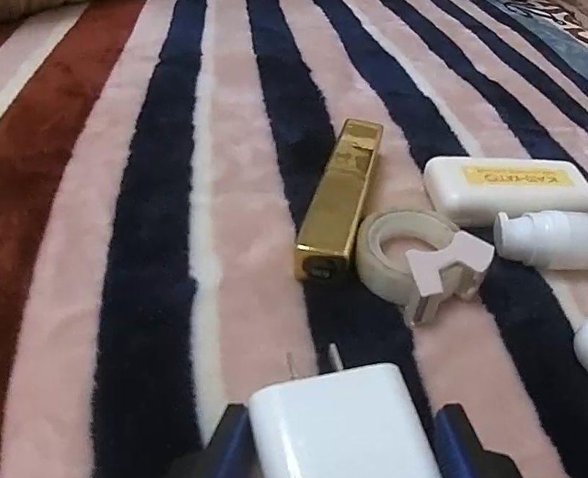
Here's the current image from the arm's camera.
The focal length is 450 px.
the surface at (x=68, y=280) or the surface at (x=155, y=146) in front = surface at (x=68, y=280)
which nearer the surface at (x=12, y=414) or the surface at (x=516, y=267) = surface at (x=12, y=414)
further back: the surface at (x=425, y=27) or the surface at (x=31, y=443) = surface at (x=425, y=27)
direct distance the surface at (x=36, y=424)–the surface at (x=68, y=280) (cm) = 6
